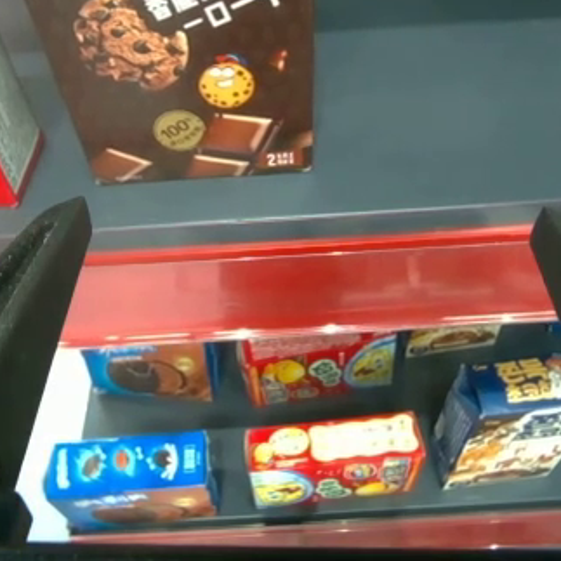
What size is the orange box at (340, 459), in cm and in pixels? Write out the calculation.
True size ≈ 14.0 cm
Edges: (249, 469), (425, 450)
Size in pixels = √((425 − 249)² + (469 − 450)²) = 177 px
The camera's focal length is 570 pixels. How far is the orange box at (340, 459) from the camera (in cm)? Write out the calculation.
Depth = focal length × true size / size in pixels = 570 × 14.0 / 177 = 45.1 cm
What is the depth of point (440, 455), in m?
0.494
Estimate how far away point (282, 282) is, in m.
0.214
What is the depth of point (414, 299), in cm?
21.9
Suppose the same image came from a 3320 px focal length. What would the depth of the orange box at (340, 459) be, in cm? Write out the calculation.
Depth = focal length × true size / size in pixels = 3320 × 14.0 / 177 = 262.6 cm
